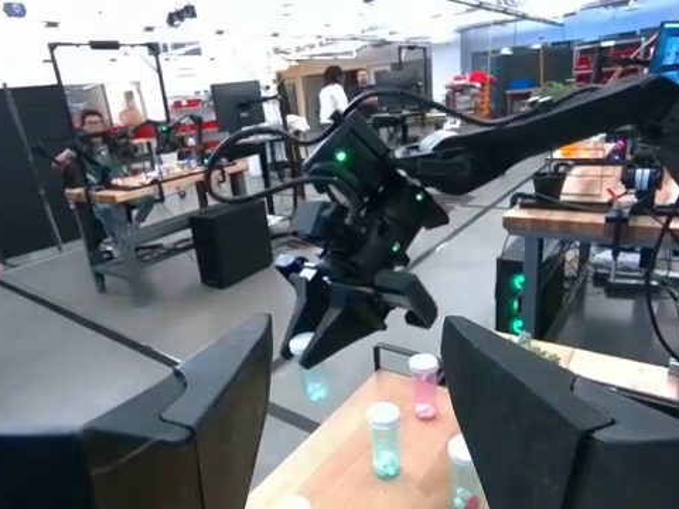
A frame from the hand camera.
**Question:** So how far away from us is pixel (34, 171) in this picture? Answer in meters.
**Answer:** 4.05

**Question:** What is the depth value of pixel (300, 482)? Answer in meters.
**Answer:** 0.39

**Question:** Q: distance between pixel (219, 324) and pixel (258, 91)? Answer in meters.
**Answer:** 2.37

**Question:** quick q: pixel (258, 91) under 3 m from the cam? (yes/no)
**Answer:** no

**Question:** Pixel (180, 142) or pixel (219, 324), farther from camera?
**Answer:** pixel (180, 142)

**Question:** Can you tell me which is farther away, pixel (476, 269) or pixel (405, 372)?
**Answer:** pixel (476, 269)

